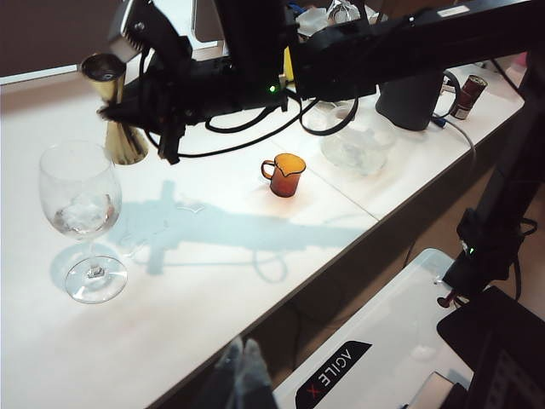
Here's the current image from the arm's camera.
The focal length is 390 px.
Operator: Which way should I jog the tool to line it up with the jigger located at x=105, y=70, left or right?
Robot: left
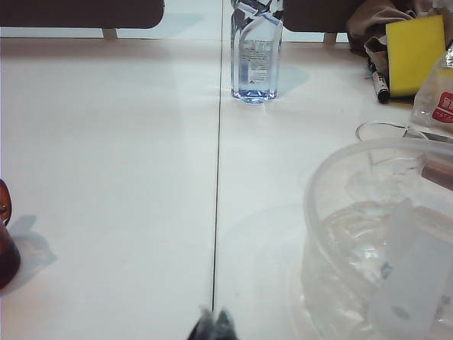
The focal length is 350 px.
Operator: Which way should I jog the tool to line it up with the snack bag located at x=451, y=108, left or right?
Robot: right
